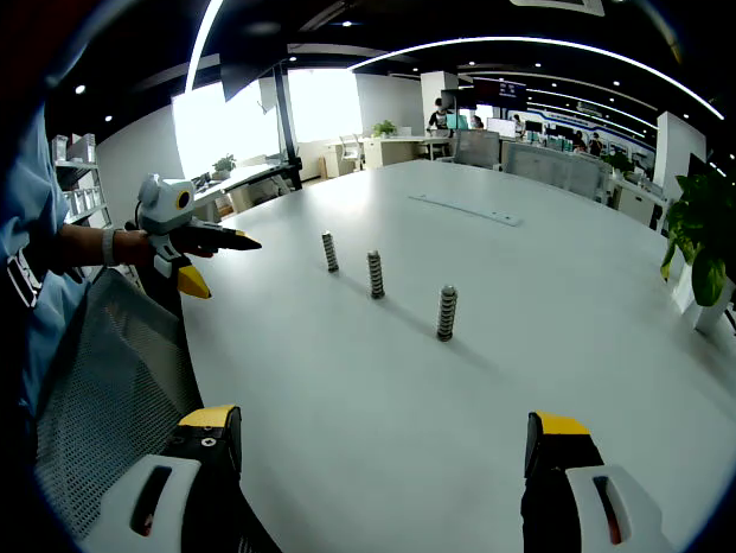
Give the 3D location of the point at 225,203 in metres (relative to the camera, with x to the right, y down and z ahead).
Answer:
(-2.489, -1.312, 3.772)

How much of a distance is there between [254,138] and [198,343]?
426.1 cm

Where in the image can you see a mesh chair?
(95, 385)

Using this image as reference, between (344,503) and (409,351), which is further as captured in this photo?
(409,351)

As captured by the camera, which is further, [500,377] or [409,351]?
[409,351]

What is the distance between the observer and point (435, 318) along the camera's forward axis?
0.859 feet

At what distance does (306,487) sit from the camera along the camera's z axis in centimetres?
12.9

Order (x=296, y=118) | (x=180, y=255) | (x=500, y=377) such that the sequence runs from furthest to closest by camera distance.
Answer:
1. (x=296, y=118)
2. (x=180, y=255)
3. (x=500, y=377)

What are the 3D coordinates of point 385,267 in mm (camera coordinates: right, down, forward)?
(25, -13, 357)

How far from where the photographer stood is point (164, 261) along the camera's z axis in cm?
19.3

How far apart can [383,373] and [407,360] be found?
2.6 cm

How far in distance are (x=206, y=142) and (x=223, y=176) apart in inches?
41.19

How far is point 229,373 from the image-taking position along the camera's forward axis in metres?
0.224

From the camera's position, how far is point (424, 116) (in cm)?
435.5

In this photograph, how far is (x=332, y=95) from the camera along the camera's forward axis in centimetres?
385.4

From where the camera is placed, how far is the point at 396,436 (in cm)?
16.0

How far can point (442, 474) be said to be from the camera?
0.129 m

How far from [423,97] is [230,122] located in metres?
3.747
